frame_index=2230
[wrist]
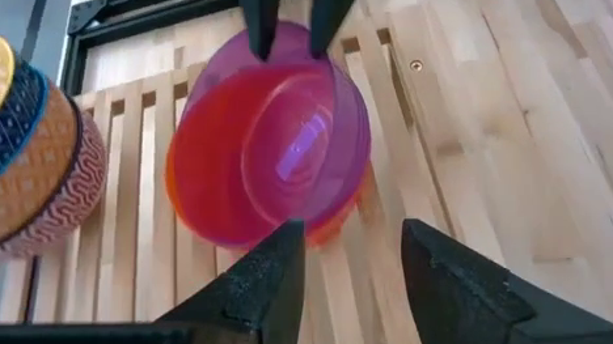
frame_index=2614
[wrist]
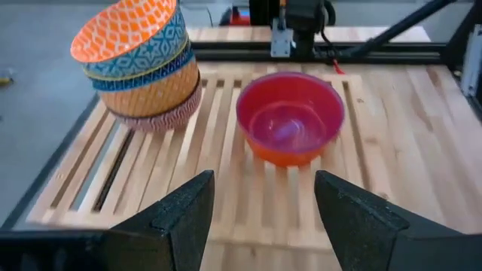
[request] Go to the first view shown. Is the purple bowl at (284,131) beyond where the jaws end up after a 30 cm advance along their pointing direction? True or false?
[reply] false
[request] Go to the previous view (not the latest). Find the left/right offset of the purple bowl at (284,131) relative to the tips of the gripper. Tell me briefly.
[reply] Estimate: 3.0 cm left.
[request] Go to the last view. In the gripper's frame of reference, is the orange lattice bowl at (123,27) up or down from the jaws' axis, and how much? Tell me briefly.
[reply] 8.0 cm up in the wrist view.
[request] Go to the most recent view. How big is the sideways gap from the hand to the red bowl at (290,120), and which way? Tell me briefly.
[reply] Estimate: 4.8 cm right.
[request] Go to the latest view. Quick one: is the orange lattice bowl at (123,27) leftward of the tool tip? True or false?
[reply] true
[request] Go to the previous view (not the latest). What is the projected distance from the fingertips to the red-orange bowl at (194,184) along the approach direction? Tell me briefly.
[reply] Around 13.0 cm to go.
